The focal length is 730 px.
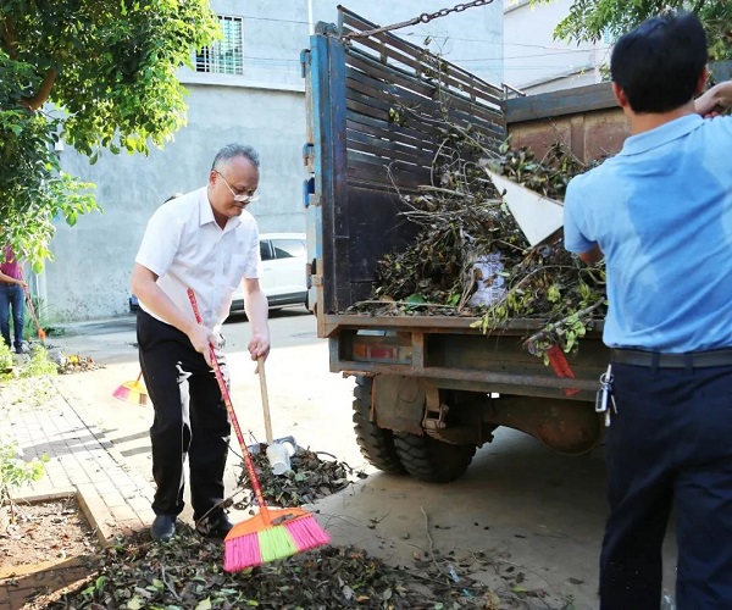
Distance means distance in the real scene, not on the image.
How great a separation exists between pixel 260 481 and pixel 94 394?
413 cm

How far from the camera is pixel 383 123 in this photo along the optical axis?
13.8 feet

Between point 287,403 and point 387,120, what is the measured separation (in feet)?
11.1

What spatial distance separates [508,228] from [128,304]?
14.9m

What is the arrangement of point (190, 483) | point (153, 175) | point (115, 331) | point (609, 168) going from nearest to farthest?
1. point (609, 168)
2. point (190, 483)
3. point (115, 331)
4. point (153, 175)

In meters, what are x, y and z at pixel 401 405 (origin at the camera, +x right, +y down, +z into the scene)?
(0.19, 0.54, 3.92)

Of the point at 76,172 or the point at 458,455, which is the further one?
the point at 76,172

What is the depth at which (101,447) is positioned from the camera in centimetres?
527

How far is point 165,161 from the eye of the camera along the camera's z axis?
57.9ft

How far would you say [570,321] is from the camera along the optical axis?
9.39 feet

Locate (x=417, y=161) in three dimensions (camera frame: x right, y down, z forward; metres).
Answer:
(0.33, -0.90, 4.59)

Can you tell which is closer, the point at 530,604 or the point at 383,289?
the point at 530,604

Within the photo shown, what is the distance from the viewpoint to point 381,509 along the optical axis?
4.18 m

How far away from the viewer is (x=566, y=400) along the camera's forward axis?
3.54m

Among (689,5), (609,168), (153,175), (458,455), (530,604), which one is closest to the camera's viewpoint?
(609,168)

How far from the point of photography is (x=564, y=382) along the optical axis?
3.08 m

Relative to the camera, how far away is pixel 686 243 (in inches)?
72.7

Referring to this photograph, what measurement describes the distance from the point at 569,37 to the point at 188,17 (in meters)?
6.35

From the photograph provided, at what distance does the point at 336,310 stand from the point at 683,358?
2.21 metres

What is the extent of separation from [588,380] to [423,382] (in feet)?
3.02

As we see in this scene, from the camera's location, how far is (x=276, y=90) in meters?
19.0

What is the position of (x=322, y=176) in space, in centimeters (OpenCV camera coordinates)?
(-22, -66, 373)

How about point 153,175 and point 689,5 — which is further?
point 153,175
